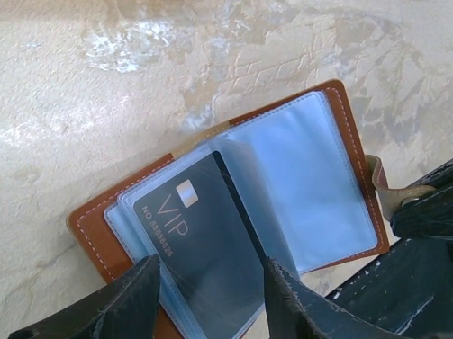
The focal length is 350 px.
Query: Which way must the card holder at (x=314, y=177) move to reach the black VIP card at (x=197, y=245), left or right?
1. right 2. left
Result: 2
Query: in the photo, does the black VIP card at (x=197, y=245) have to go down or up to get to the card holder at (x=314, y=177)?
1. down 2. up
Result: 2
